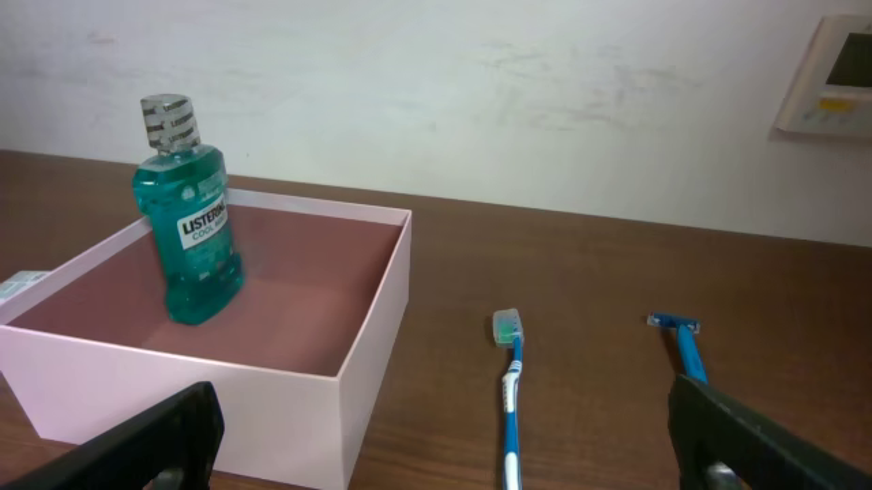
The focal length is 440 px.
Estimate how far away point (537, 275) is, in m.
0.467
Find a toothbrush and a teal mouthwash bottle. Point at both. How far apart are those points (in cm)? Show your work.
Toothbrush: at (507, 319), depth ≈ 37.4 cm
Teal mouthwash bottle: at (180, 178), depth ≈ 30.6 cm
Offset across the image ≈ 26.3 cm
Depth offset = 37.4 - 30.6 = 6.8 cm
Total distance = sqrt(offset across the image^2 + depth offset^2) = sqrt(26.3^2 + 6.8^2) = 27.2 cm
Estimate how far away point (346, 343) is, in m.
0.357
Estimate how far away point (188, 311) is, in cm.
35.2
